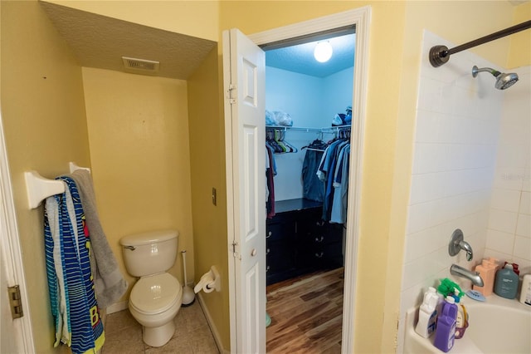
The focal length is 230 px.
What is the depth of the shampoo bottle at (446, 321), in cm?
106.5
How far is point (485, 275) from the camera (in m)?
1.407
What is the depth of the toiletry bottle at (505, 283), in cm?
136.5
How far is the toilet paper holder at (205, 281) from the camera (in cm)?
155.1
